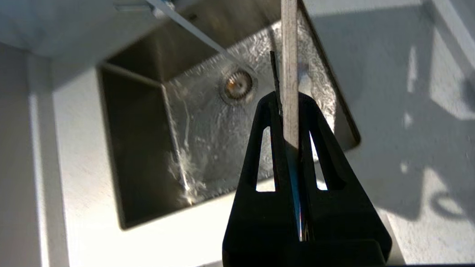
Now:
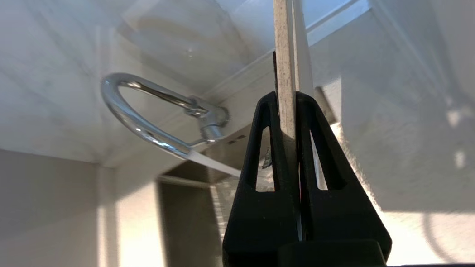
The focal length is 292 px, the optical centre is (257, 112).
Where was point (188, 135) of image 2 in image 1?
[134, 17]
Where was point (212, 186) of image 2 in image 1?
[163, 85]
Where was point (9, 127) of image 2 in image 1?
out of view
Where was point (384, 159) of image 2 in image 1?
[342, 16]
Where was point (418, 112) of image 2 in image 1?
out of view
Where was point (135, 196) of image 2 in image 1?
[75, 87]
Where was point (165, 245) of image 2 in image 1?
[110, 133]
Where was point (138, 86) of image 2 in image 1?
out of view
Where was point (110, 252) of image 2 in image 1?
[48, 143]
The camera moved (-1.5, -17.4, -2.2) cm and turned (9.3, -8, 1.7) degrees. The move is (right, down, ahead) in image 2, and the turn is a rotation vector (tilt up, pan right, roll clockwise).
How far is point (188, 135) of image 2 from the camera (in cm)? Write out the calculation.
Same point in image 1: (134, 17)
Lens distortion: small
Without the rotation = (134, 17) rotated by (-9.3, 8, -1.7) degrees = (181, 73)
Shift in y = 73 - 135 = -62 px
Pixels from centre = 73 - 112 = -39 px
Depth = (focal length × move down - pixels from centre × move ahead) / shift = (292 × (-17.4) - (-39) × (-2.2)) / (-62) = (-5080.8 - 85.8) / (-62) = -5166.6 / (-62) = 83.3 cm
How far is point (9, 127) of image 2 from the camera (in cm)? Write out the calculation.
Same point in image 1: out of view, so can't triangulate
Estimated depth ≈ 65.0 cm
